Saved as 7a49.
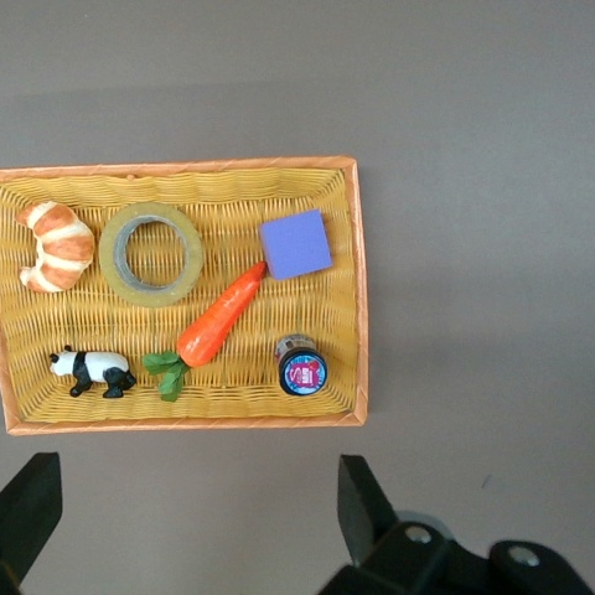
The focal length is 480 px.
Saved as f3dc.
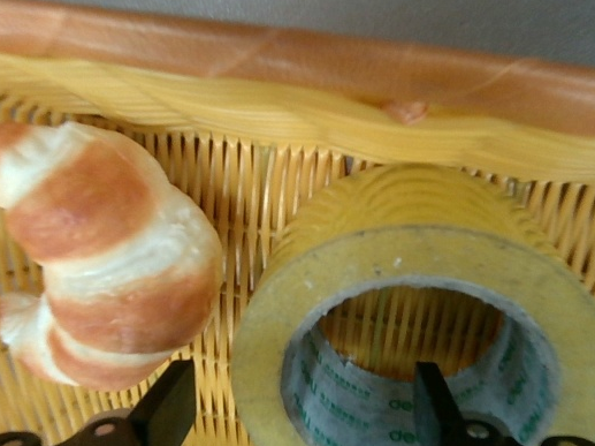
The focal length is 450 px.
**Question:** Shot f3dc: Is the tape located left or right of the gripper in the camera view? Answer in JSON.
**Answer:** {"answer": "right"}

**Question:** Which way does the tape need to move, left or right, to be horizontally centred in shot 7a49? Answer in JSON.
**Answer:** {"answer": "right"}

